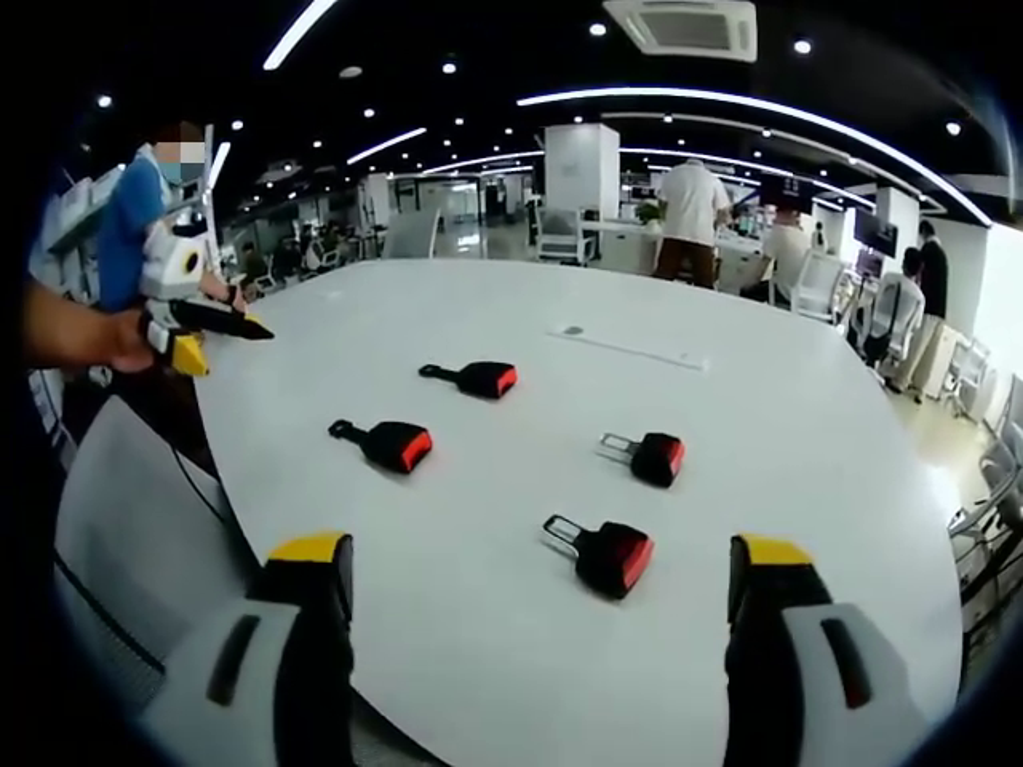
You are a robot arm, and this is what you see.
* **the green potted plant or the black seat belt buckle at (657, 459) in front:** The black seat belt buckle.
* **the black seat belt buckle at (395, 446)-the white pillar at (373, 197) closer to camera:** The black seat belt buckle.
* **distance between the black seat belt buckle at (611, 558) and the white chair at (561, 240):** 326 cm.
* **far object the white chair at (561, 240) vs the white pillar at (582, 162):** The white pillar.
